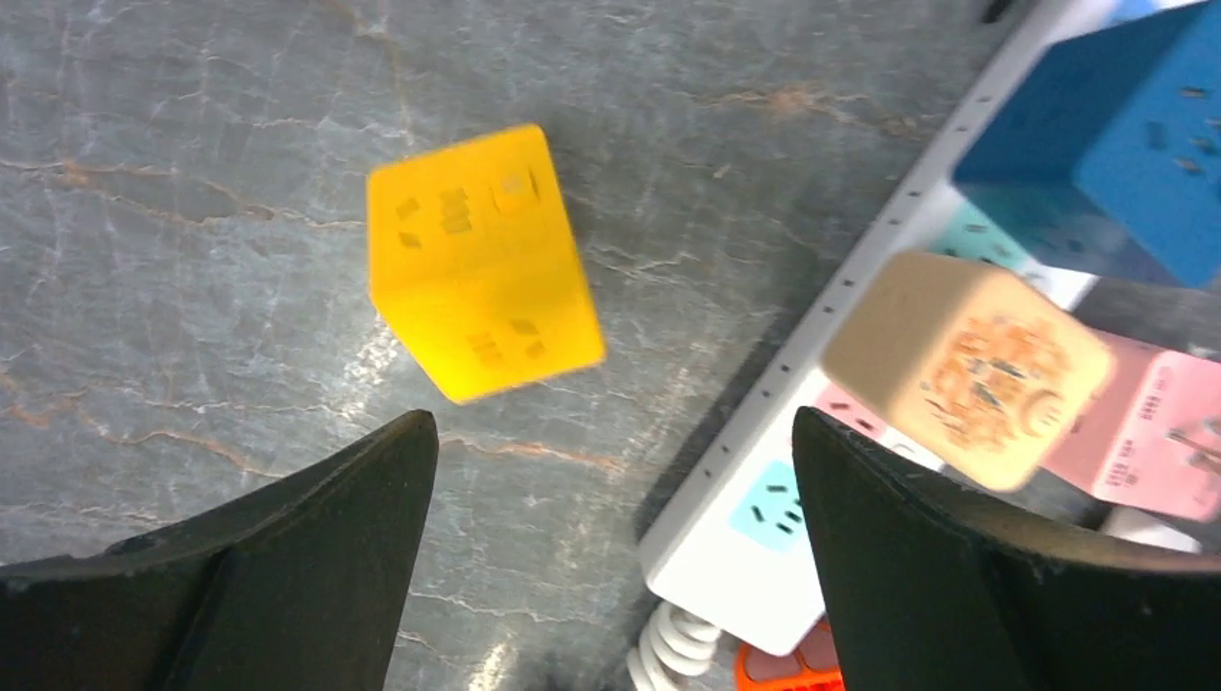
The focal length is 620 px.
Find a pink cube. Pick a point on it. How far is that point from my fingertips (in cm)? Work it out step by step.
Where the fingertips would meet: pixel (612, 425), depth ≈ 14.9 cm
Pink cube: pixel (1116, 457), depth ≈ 22.9 cm
Forward = object depth - fingertip depth = 22.9 - 14.9 = 8.0 cm
Right of the fingertips ≈ 18.7 cm
Down from the fingertips ≈ 2.2 cm
Straight-line distance = sqrt(forward^2 + right^2 + down^2) = sqrt(8.0^2 + 18.7^2 + 2.2^2) = 20.5 cm
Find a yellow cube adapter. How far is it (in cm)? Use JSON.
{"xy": [477, 274], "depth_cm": 17.4}
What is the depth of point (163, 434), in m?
0.254
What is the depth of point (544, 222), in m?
0.178
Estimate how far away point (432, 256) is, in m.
0.177
